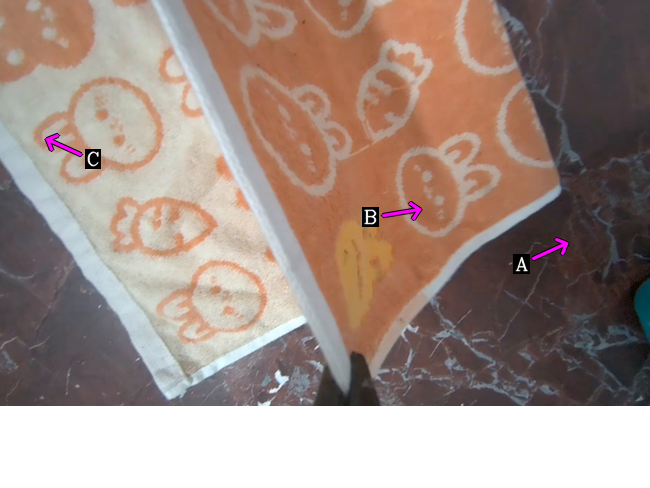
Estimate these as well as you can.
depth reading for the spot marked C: 17.2 cm
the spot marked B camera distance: 16.0 cm
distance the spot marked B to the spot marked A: 12.4 cm
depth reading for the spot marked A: 19.2 cm
